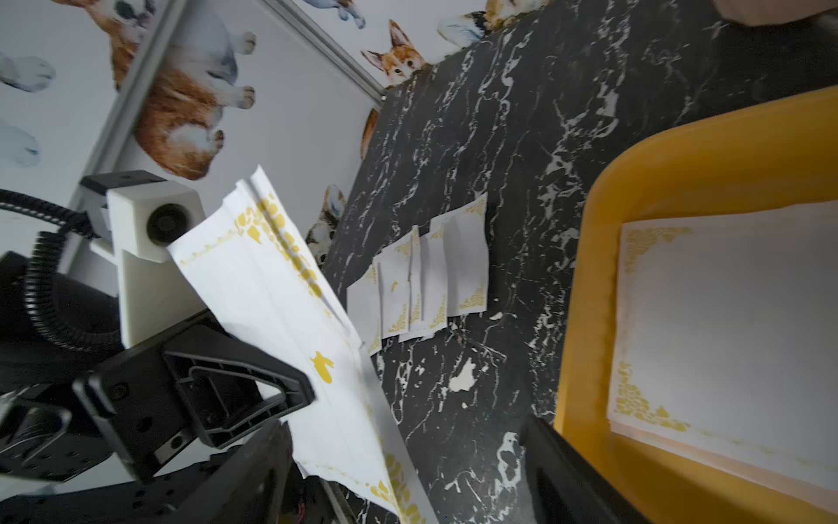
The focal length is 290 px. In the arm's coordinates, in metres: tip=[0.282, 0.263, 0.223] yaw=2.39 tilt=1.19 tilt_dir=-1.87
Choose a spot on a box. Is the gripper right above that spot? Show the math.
Box: at (679, 182)
Going straight down, the gripper lands at: (600, 444)
Error right in the picture ≈ 0.099 m
Error up in the picture ≈ 0.157 m
Picture right, in the arm's axes = (cos(yaw), sin(yaw)) = (cos(2.39), sin(2.39)) = (-0.731, 0.683)
Picture up, in the arm's axes = (-sin(yaw), cos(yaw)) = (-0.683, -0.731)
Move = error right × picture right + error up × picture up = 0.099 × (-0.731, 0.683) + 0.157 × (-0.683, -0.731) = (-0.180, -0.047) m
Target = tip + move = (0.282, 0.263) + (-0.180, -0.047) = (0.102, 0.216) m
Distance to move = √((-0.180)² + (-0.047)²) = 0.186 m
Lined up (within 0.02 m)? 0.186 ≥ 0.02, so no
